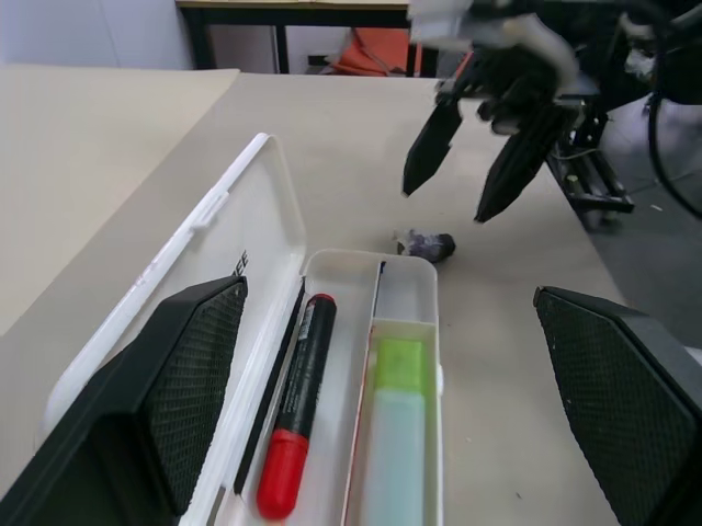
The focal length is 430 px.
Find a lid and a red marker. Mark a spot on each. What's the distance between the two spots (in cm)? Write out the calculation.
Lid: pixel (245, 229), depth ~ 20.9 cm
Red marker: pixel (281, 477), depth ~ 18.0 cm
Difference in the image plane ~ 10.9 cm
Depth difference = 20.9 - 18.0 = 2.9 cm
Distance = sqrt(difference in the image plane**2 + depth difference**2) = sqrt(10.9**2 + 2.9**2) = 11.3 cm
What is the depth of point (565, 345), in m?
0.089
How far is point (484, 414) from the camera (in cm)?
21.4
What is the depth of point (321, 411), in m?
0.214
